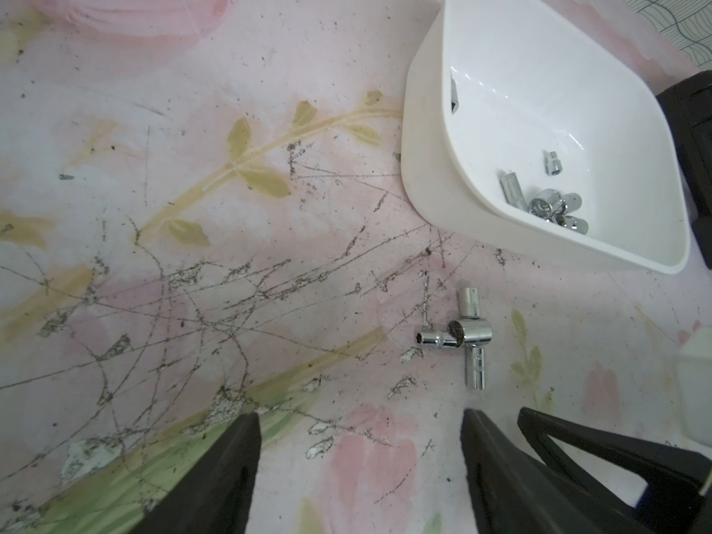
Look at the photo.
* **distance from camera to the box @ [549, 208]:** 25.0 centimetres
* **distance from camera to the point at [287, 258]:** 17.1 centimetres
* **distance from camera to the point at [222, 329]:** 15.2 centimetres
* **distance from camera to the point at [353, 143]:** 20.2 centimetres
